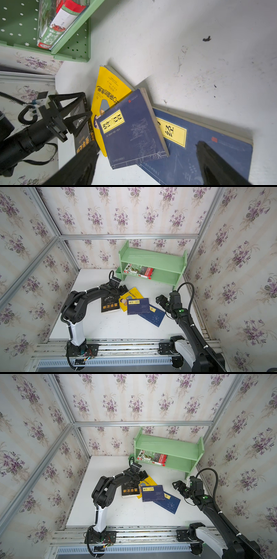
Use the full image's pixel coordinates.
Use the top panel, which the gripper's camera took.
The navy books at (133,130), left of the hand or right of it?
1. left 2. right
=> 1. left
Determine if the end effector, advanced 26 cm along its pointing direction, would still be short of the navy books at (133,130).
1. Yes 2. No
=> 2. No
